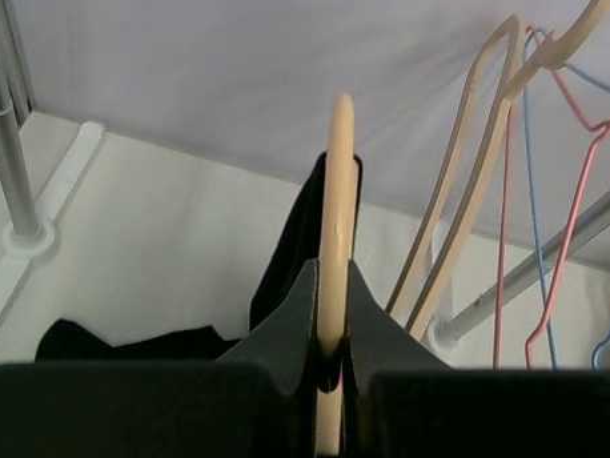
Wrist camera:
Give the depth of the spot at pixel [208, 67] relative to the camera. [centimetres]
62.4 cm
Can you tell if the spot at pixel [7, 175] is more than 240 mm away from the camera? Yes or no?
Yes
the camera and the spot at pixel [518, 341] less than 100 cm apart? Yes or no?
Yes
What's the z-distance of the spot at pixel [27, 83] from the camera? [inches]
27.1 in
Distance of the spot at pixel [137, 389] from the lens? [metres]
0.035 m
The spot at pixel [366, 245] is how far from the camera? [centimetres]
75.1 cm
